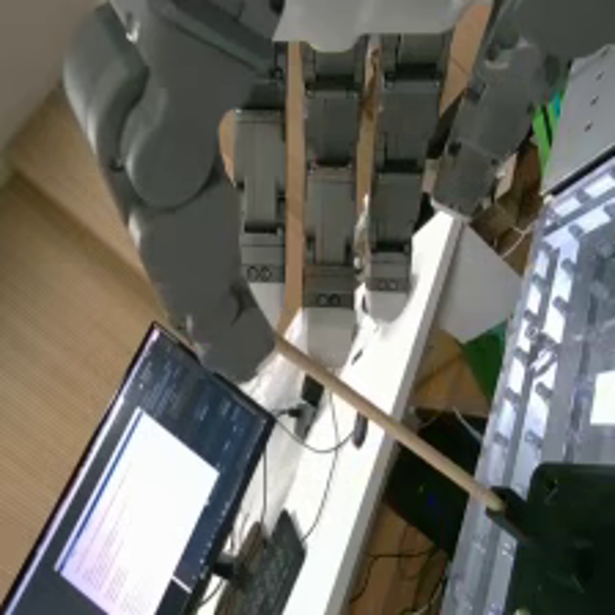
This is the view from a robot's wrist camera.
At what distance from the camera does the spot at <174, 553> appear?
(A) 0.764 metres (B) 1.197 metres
A
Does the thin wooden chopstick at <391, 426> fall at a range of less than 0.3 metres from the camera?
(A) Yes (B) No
A
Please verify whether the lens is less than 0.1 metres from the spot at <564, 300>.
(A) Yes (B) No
B
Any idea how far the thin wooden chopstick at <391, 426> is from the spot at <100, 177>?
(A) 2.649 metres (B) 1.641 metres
A
